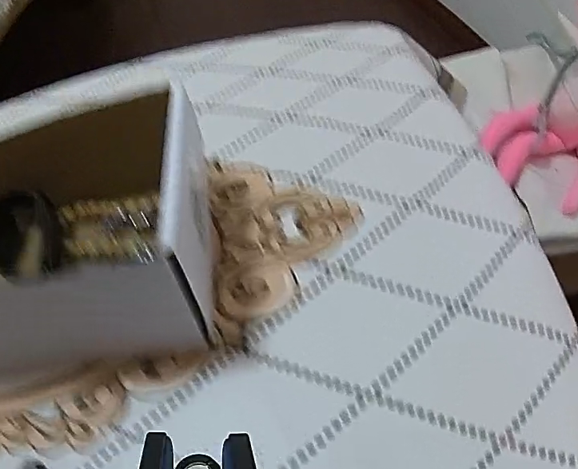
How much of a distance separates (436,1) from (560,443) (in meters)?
1.376

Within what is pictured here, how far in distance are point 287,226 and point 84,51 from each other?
1.524 metres

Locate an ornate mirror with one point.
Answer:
(9, 411)

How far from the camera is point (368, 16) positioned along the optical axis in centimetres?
139.8

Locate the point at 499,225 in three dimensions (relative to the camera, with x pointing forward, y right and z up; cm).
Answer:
(25.1, 11.4, 0.9)

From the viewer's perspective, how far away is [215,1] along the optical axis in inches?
63.06

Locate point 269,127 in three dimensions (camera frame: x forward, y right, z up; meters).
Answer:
(0.323, -0.011, 0.071)

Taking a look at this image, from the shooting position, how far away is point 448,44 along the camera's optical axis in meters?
1.264

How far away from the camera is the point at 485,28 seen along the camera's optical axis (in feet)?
3.494

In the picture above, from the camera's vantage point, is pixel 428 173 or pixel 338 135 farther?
pixel 338 135

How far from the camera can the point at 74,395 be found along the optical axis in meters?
0.206

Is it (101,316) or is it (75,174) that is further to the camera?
(75,174)

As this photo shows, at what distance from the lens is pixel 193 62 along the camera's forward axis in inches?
15.71

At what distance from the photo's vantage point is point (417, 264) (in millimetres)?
239

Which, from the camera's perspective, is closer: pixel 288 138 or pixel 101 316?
pixel 101 316

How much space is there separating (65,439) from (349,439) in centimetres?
12.7

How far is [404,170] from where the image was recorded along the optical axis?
0.284 meters

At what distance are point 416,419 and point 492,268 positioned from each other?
0.090 metres
